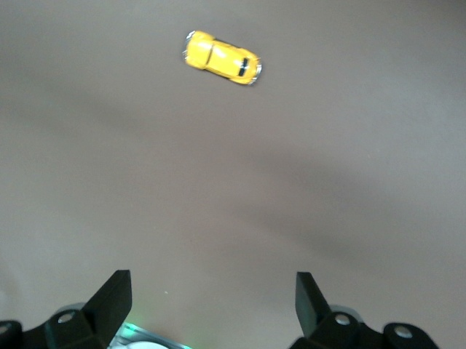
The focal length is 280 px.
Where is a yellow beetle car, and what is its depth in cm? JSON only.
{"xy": [235, 63], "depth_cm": 38.3}
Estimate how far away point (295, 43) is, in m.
0.400
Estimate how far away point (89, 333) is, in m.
0.102
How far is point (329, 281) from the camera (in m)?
0.543
